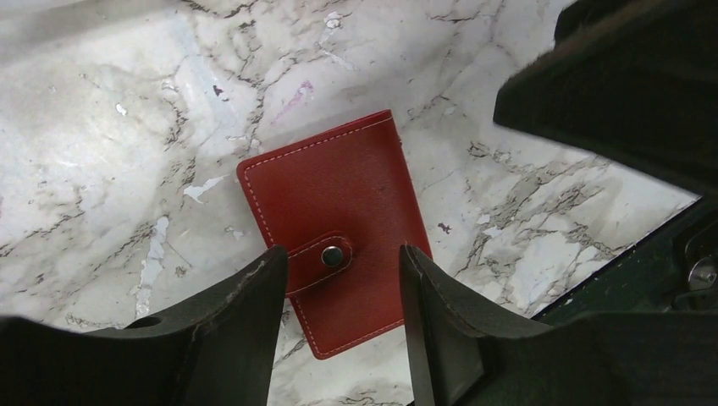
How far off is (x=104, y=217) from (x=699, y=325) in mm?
189

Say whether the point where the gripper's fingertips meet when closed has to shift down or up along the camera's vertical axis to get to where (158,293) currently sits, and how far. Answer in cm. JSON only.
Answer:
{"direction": "down", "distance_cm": 2.1}

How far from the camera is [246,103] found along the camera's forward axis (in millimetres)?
164

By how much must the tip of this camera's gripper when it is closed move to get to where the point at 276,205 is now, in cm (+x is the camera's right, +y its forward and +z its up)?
(-3.0, 1.2, 2.0)

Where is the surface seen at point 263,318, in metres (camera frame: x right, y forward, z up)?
(-0.029, 0.108, -0.033)

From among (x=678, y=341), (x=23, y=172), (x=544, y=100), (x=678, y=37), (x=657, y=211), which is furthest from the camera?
(x=657, y=211)

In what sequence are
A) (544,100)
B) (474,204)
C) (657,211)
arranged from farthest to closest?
(657,211)
(474,204)
(544,100)

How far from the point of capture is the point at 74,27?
5.52 inches

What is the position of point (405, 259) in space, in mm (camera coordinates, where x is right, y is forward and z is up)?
(15, 130, -18)

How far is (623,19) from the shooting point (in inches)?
3.17

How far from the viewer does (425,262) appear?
0.394 ft

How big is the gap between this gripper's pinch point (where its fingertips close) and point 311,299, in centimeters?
4.1

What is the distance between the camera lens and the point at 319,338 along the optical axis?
0.601 ft

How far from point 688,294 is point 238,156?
1.136 feet

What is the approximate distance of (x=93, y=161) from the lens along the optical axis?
0.497ft

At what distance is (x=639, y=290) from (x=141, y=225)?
32.9 cm

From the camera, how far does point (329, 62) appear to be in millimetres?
171

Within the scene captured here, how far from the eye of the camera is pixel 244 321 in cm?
9.0

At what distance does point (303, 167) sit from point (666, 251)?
11.08 inches

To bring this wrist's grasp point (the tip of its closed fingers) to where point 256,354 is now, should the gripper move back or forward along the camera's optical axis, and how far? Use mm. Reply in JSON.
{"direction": "back", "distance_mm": 49}

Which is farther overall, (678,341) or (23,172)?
(23,172)

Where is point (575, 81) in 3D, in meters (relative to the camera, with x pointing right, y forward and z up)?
(0.054, 0.092, 0.032)

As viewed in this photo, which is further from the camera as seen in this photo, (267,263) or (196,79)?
(196,79)

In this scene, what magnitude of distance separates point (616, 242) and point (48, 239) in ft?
1.07

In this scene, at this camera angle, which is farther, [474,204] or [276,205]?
[474,204]

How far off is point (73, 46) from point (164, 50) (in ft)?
0.10

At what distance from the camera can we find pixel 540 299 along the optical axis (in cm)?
24.4
